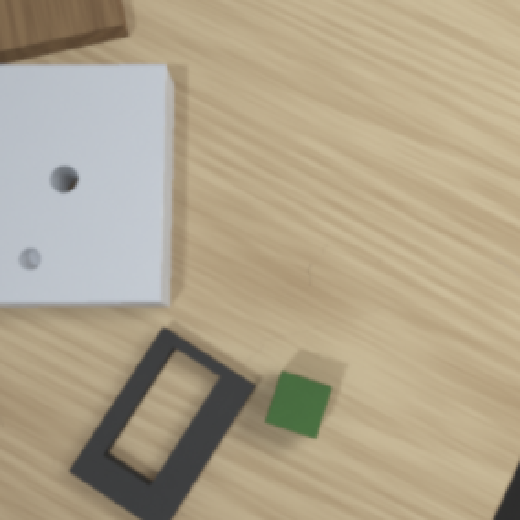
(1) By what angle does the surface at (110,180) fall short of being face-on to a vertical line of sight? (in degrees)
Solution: around 0 deg
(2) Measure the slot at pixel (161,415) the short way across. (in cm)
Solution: around 3cm
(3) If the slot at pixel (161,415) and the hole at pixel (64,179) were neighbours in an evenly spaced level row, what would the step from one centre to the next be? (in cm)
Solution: around 14cm
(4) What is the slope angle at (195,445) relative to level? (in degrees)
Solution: around 0 deg
